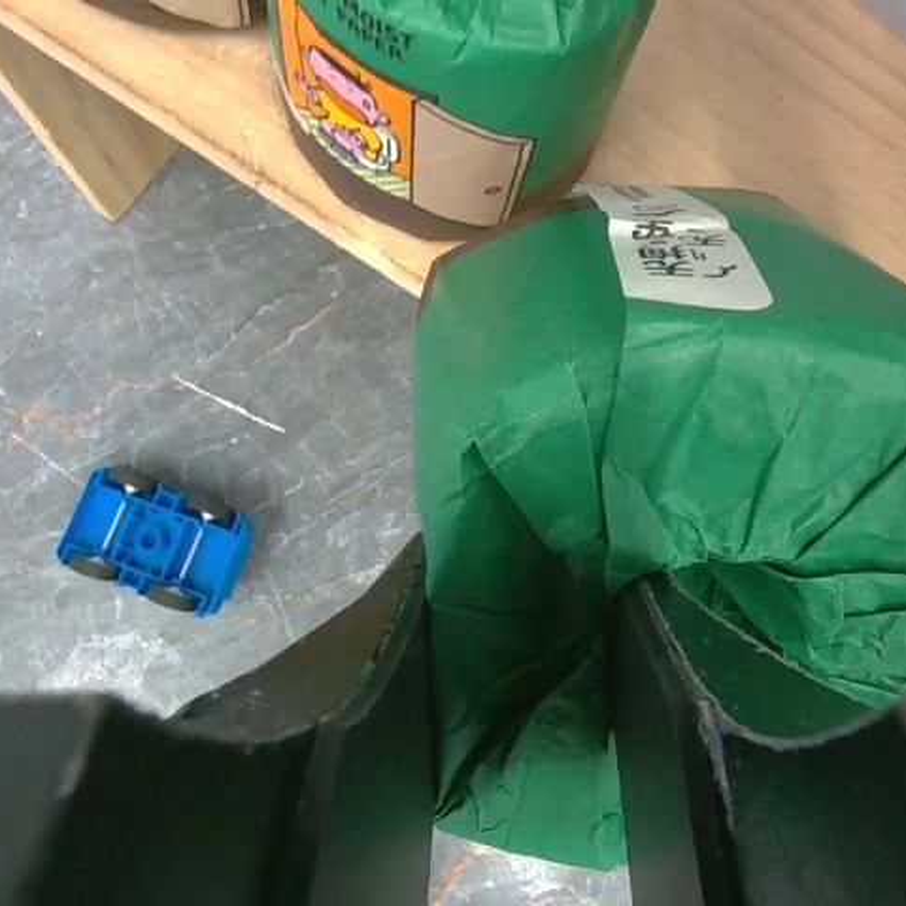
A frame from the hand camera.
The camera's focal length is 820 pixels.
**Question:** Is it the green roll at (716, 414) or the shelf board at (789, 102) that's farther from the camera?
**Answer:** shelf board

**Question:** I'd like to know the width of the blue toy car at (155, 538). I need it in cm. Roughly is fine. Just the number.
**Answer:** 5

